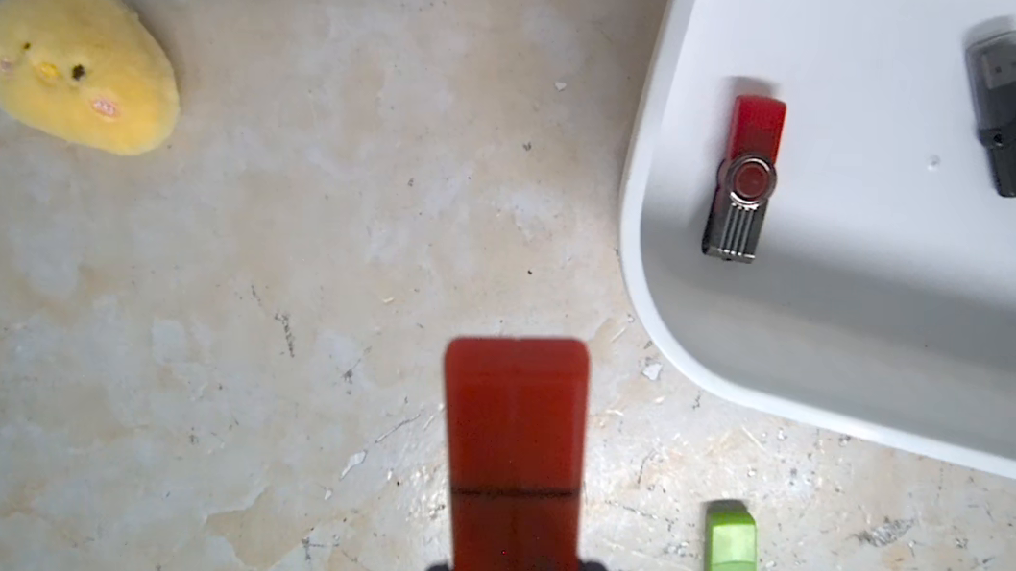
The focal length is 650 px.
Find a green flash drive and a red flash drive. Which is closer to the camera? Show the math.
Green flash drive: pixel (731, 559), depth ~ 25.6 cm
Red flash drive: pixel (513, 379), depth ~ 7.1 cm
Compare the depths: 7.1 < 25.6
Answer: red flash drive
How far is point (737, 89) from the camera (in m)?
0.235
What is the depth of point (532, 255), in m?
0.243
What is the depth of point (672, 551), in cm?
26.3
